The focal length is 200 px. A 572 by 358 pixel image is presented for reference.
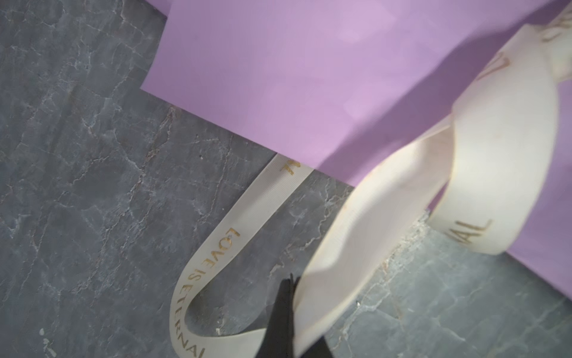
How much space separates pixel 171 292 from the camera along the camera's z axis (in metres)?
0.166

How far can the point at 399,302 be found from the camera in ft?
0.442

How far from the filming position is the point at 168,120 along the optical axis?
156 millimetres

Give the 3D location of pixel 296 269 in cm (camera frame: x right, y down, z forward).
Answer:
(0.5, 6.3, 14.6)

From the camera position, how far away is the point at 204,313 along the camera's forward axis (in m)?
0.162

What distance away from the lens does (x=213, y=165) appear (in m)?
0.152

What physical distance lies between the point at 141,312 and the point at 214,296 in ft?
0.241

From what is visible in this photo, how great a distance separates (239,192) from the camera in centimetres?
15.0

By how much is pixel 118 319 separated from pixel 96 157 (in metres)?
0.134

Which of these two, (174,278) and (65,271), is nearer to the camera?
(174,278)

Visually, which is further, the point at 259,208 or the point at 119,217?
the point at 119,217

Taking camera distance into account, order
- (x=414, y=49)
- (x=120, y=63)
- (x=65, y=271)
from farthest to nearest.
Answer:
(x=65, y=271) > (x=120, y=63) > (x=414, y=49)

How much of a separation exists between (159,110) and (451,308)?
0.798 feet

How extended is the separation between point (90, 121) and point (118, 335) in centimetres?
17.7

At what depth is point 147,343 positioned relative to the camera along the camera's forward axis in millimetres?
175

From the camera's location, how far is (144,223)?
0.166m

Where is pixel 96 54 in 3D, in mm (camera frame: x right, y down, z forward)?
(-158, -93, 164)

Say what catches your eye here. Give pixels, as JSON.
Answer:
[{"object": "ribbon", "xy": [386, 198]}]
